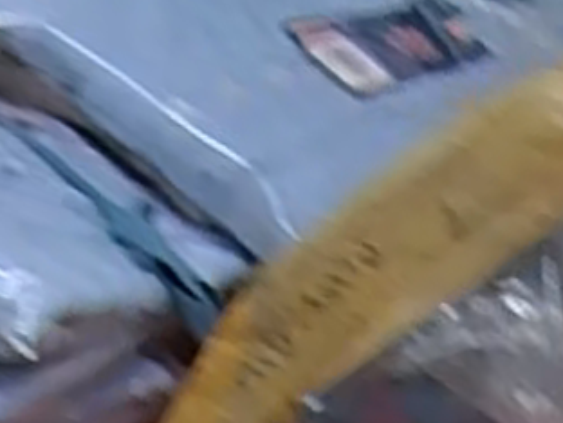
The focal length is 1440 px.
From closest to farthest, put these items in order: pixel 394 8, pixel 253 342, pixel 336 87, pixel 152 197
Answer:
pixel 253 342, pixel 152 197, pixel 336 87, pixel 394 8

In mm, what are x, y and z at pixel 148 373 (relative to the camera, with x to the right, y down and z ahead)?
(-50, 61, 541)

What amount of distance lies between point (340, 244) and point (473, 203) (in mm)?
48

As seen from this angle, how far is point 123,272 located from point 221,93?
131 mm

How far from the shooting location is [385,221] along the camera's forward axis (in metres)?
0.481

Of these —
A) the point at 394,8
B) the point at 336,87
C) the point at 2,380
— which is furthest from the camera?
the point at 394,8

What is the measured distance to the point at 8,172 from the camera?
516mm

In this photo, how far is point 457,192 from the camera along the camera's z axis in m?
0.472

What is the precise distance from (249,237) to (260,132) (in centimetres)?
4.3

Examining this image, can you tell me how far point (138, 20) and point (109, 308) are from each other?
21.2 cm

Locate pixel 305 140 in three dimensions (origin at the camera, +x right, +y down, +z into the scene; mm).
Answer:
(10, -30, 601)

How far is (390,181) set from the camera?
0.475 m

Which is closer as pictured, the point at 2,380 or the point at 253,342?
the point at 2,380

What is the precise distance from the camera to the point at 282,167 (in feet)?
1.907

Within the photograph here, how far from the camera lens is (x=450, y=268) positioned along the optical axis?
481 mm

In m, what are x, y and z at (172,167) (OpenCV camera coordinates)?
(-0.045, -0.018, 0.596)

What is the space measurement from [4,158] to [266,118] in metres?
0.123

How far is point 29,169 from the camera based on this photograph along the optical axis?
20.92 inches

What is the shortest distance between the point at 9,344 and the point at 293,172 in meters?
0.197

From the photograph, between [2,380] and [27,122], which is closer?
[2,380]

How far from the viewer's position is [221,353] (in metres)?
0.503

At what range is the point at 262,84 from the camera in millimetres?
633

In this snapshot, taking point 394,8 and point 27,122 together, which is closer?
point 27,122
